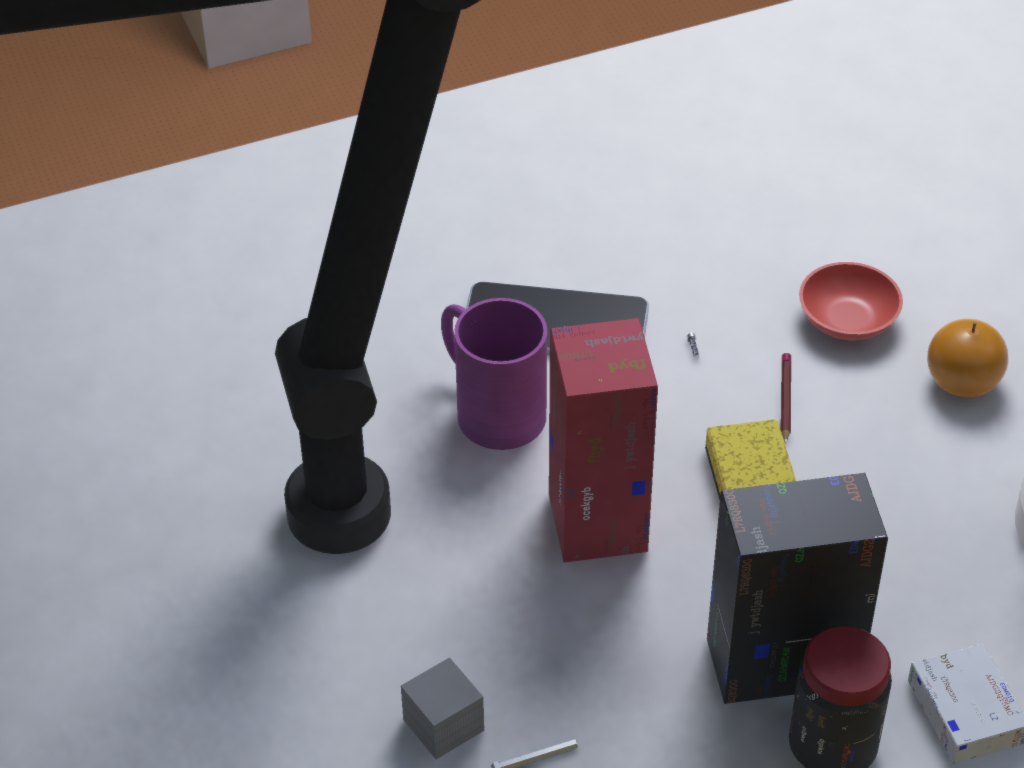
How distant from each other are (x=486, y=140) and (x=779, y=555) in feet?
2.238

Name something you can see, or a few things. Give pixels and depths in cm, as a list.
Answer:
- box (789, 577): 150.5 cm
- jar (840, 699): 149.0 cm

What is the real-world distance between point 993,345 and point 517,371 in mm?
390

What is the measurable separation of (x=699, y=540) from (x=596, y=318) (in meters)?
0.248

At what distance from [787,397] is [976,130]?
0.401 m

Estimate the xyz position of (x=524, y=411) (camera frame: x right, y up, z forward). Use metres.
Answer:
(0.010, -0.022, 1.751)

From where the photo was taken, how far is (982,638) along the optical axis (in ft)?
5.396

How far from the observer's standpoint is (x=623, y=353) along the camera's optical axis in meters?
1.588

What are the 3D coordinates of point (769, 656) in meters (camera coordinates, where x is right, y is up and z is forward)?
(0.184, -0.195, 1.570)

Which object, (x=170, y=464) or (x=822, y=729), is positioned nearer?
(x=822, y=729)

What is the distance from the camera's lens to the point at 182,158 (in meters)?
3.166

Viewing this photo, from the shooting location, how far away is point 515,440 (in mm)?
1771

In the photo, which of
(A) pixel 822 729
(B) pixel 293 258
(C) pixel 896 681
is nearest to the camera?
(A) pixel 822 729

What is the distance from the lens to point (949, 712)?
5.156 ft

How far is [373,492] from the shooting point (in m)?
1.701

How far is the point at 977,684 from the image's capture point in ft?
5.210

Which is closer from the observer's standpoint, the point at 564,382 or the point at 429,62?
the point at 429,62

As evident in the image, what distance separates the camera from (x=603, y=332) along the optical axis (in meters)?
1.603
